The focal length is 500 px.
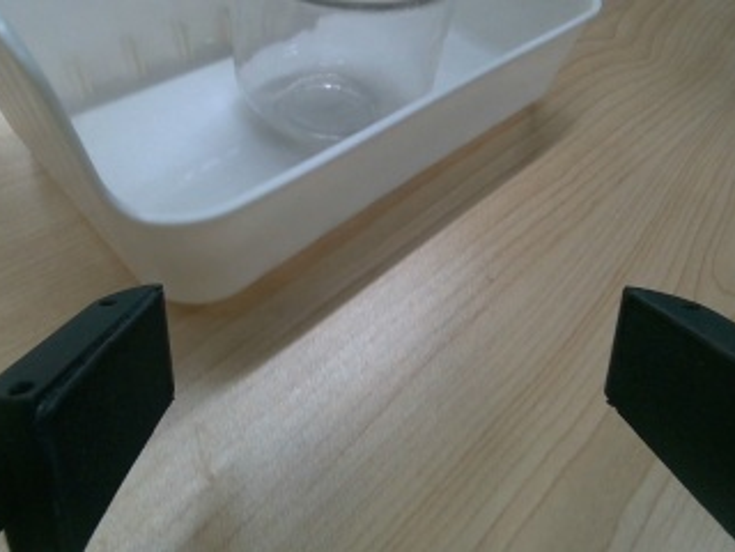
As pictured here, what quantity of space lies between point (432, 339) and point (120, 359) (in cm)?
10.9

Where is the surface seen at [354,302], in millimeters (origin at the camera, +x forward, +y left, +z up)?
(171, 5, -9)

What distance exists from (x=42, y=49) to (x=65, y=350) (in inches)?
6.81

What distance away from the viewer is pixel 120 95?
0.696ft

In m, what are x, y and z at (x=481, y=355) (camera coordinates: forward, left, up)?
(0.165, -0.037, -0.026)

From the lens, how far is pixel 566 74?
0.916 ft

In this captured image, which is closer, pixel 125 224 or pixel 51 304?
pixel 125 224

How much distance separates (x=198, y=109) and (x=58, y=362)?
0.176 metres

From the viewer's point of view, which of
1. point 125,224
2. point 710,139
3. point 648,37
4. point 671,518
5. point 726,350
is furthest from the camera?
point 648,37

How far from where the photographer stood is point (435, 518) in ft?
0.440

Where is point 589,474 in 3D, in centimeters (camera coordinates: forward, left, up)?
(14.6, -6.4, -5.8)

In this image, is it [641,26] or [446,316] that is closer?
[446,316]

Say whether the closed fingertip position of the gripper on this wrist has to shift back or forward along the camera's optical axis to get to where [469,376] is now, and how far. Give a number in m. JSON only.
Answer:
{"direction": "forward", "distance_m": 0.047}

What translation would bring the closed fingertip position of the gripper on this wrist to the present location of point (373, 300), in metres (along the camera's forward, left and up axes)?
(0.059, 0.003, -0.001)

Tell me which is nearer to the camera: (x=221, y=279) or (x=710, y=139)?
(x=221, y=279)

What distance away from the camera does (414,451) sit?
0.471 ft

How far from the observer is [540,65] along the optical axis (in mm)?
206

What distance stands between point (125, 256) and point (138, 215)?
0.041m

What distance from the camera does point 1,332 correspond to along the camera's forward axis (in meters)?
0.147

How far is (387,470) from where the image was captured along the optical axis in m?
0.140

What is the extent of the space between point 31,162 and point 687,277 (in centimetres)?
26.1

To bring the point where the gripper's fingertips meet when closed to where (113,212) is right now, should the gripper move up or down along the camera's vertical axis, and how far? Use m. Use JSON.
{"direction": "up", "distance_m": 0.023}

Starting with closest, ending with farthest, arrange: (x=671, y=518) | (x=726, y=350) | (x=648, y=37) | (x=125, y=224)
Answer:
(x=726, y=350)
(x=125, y=224)
(x=671, y=518)
(x=648, y=37)

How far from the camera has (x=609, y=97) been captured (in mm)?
270

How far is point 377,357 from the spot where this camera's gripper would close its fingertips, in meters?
0.049

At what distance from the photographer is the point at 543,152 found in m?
0.233
